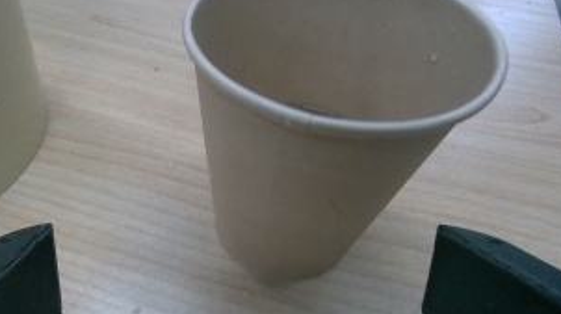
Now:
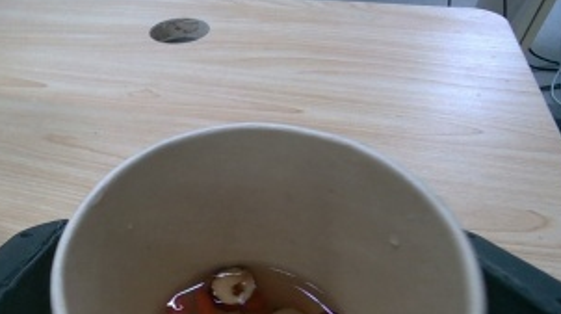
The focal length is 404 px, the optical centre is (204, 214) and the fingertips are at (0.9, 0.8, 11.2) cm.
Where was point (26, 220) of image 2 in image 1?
[81, 83]
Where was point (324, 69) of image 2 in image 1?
out of view
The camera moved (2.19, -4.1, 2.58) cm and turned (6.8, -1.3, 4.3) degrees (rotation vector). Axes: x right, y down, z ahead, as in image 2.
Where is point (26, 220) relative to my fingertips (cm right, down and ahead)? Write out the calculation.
In image 1: (81, 83)
Lens distortion: small
Corrected for the turn = (81, 83) rotated by (-6.8, 1.3, -4.3) degrees = (87, 144)
Disparity in y = 144 − 220 = -76 px
Pixels from centre = 144 − 214 = -70 px
Depth = (focal length × move down − pixels from centre × move ahead) / disparity = (404 × (-4.1) − (-70) × 2.58) / (-76) = (-1656.4 − (-180.6)) / (-76) = -1475.8 / (-76) = 19.4 cm
Right of the camera = (x − centre x) × depth / focal length = (26 − 204) × 19.4 / 404 = -8.5 cm
Down from the camera = (y − centre y) × depth / focal length = (220 − 214) × 19.4 / 404 = 0.3 cm
Offset = (right, down, depth) − fingertips = (-8.5, 0.3, 19.4) − (0.9, 0.8, 11.2) = (-9.4, -0.5, 8.2) cm
Would the fingertips close on that exact spot? no
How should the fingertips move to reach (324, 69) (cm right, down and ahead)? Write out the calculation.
In image 1: out of view, so can't triangulate
Depth by eye ≈ 27.6 cm
Right of the camera = (x − centre x) × depth / focal length = (324 − 204) × 27.6 / 404 = 8.2 cm
Down from the camera = (y − centre y) × depth / focal length = (69 − 214) × 27.6 / 404 = -9.9 cm
Offset = (right, down, depth) − fingertips = (8.2, -9.9, 27.6) − (0.9, 0.8, 11.2) = (7.3, -10.7, 16.4) cm
Would the fingertips close on that exact spot? no
